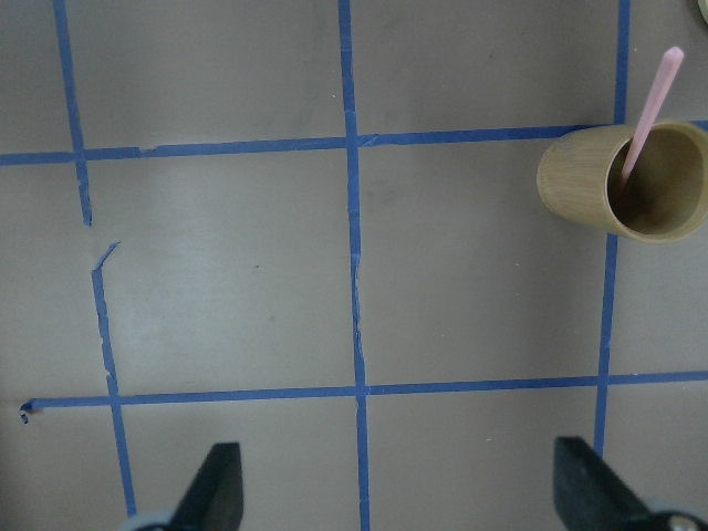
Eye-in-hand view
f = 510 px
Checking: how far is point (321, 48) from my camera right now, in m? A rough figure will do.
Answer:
0.44
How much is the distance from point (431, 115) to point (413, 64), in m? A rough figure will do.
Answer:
0.05
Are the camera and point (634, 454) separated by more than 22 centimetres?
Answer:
Yep
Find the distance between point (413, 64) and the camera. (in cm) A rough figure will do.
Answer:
44
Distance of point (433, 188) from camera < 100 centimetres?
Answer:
Yep
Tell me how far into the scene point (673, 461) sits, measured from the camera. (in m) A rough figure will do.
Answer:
0.52
